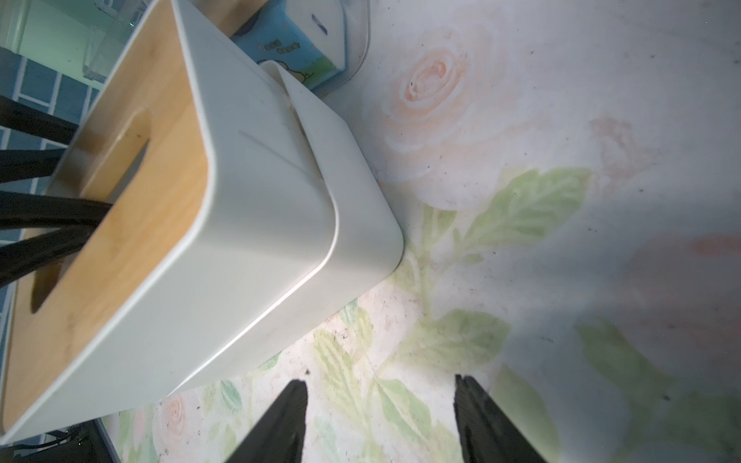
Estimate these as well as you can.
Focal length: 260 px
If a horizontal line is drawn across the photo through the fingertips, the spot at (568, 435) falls below it.
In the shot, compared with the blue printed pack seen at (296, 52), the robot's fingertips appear lower.
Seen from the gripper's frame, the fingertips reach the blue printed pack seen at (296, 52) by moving 0.05 metres left, 0.11 metres up and 0.14 metres forward.
